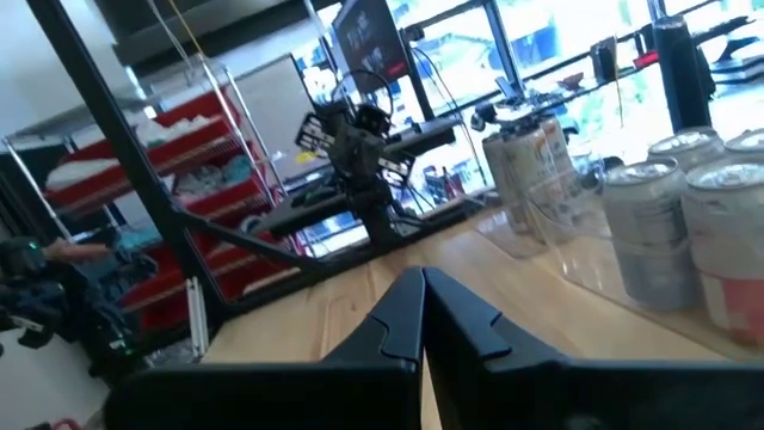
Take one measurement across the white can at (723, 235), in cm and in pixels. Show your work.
Actual span ≈ 12.4 cm
Opposite edges: (723, 160), (723, 327)
Apparent span = 327 − 160 = 167 px
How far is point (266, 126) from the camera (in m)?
3.144
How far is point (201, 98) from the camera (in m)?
2.519
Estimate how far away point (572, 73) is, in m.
2.665
